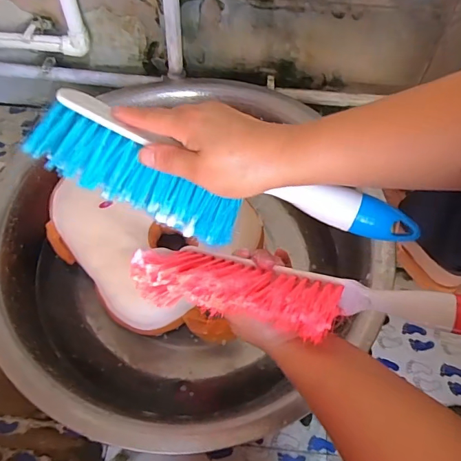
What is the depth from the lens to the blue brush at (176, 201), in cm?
34.8
